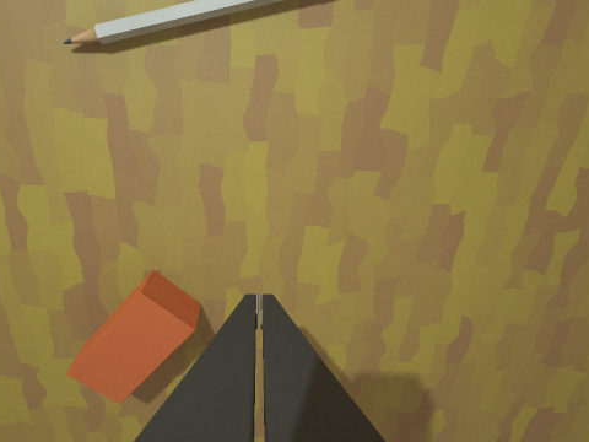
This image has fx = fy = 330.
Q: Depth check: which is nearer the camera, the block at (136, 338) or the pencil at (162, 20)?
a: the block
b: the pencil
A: b
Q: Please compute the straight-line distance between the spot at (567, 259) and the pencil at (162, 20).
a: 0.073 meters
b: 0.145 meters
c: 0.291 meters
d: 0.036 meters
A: c
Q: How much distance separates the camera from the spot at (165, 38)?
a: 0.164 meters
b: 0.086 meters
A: a
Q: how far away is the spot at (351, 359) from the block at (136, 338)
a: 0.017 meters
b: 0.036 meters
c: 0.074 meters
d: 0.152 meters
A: d
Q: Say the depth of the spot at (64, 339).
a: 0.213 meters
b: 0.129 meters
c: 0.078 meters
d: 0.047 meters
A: a
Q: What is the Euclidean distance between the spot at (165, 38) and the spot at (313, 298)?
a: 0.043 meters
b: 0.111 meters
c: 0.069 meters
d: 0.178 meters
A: d
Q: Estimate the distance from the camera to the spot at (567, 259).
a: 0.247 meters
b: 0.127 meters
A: a
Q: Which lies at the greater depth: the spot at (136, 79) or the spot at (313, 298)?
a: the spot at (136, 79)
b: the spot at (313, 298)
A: b
